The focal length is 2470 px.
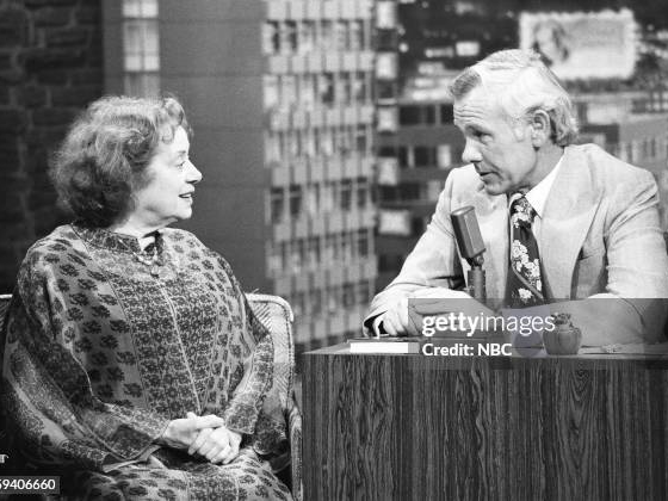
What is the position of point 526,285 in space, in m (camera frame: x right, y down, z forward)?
(0.47, 0.09, 6.03)

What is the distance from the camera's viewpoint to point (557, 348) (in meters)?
4.98

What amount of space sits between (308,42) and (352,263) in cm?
115

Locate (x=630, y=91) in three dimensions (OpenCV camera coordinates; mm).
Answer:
(1320, -709, 10996)

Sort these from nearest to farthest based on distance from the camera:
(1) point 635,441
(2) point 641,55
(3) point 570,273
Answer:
1. (1) point 635,441
2. (3) point 570,273
3. (2) point 641,55

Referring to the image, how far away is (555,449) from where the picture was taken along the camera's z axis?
496 centimetres

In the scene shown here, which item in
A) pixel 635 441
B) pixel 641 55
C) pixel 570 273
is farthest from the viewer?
pixel 641 55

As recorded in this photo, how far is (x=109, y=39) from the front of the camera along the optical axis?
12.0 meters

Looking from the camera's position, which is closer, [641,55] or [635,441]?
[635,441]

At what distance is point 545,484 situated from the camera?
4.97m

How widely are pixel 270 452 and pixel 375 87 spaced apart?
551 cm

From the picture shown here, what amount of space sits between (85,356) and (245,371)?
63cm

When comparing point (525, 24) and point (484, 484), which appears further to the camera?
point (525, 24)

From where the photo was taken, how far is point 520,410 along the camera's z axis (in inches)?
197

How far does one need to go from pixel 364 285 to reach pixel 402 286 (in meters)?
5.68

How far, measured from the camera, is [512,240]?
614 centimetres

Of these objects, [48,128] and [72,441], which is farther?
[48,128]

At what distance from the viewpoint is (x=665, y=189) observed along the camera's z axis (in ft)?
36.1

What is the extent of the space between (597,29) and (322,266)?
1978mm

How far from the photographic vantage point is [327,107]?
1191 centimetres

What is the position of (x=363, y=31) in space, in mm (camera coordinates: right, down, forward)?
(138, -1032, 11648)

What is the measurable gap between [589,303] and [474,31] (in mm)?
6223

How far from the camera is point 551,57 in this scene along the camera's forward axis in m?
11.1
